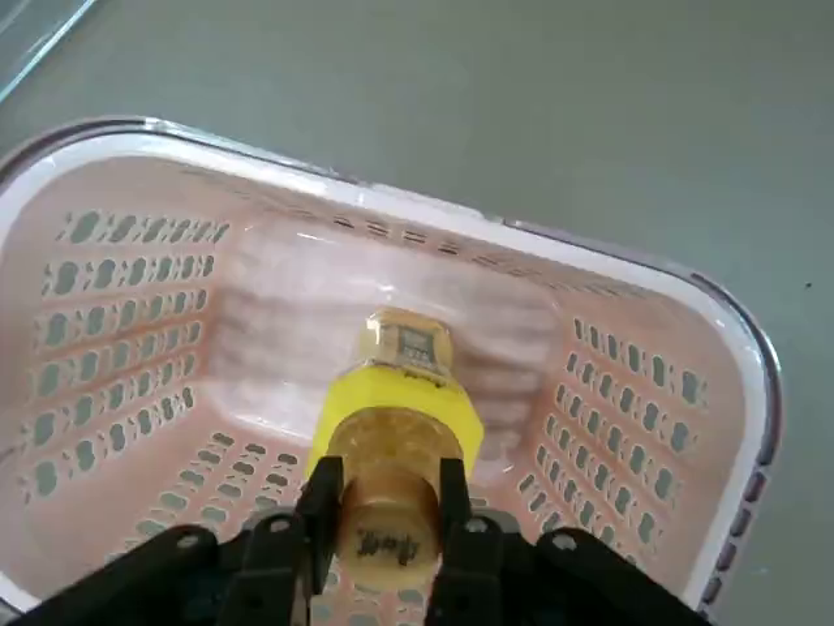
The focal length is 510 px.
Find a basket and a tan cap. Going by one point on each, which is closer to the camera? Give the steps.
Basket: at (192, 277), depth ≈ 30.1 cm
Tan cap: at (388, 524), depth ≈ 13.4 cm
Comparison: 13.4 < 30.1
Answer: tan cap
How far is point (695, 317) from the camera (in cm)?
18.2
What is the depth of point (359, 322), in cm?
34.5
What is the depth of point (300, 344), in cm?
34.7
